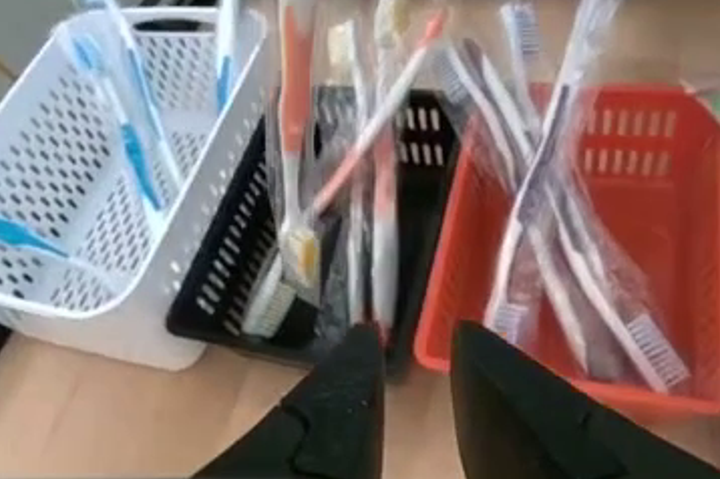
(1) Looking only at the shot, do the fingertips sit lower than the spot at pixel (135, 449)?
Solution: no
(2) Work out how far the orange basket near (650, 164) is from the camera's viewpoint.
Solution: 0.321m
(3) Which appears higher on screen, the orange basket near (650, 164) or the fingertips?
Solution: the orange basket near (650, 164)
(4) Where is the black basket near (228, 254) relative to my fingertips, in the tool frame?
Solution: left 0.072m, then down 0.067m, then forward 0.203m
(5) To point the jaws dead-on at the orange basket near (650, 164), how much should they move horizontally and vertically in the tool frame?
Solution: right 0.137m, then down 0.024m
